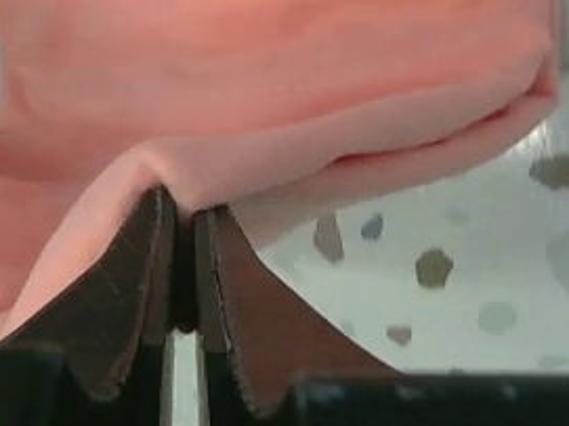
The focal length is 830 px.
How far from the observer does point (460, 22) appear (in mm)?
232

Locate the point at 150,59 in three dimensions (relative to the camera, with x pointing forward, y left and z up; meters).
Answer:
(0.295, 0.049, 0.056)

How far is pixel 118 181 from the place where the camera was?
14.8 cm

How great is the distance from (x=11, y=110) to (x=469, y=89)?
0.19 metres

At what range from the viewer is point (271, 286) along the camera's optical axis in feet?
0.33

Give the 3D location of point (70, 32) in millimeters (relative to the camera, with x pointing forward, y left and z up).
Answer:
(313, 84, 71)

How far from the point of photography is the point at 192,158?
0.473 ft

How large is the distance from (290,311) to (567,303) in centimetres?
19.6

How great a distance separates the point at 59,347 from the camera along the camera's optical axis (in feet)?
0.26

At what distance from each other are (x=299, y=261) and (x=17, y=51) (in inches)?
5.65

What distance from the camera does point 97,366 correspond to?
0.246 feet

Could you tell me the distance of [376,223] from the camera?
0.29m

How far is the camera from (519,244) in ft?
0.89

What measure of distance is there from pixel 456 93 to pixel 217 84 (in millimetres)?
94

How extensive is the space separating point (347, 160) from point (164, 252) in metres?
0.09

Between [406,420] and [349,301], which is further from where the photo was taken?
[349,301]

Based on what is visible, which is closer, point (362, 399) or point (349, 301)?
point (362, 399)

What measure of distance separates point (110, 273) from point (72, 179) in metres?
0.20

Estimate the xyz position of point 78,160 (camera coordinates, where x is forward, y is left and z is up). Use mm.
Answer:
(305, 77, 20)

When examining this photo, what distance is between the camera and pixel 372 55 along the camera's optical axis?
24.5 cm
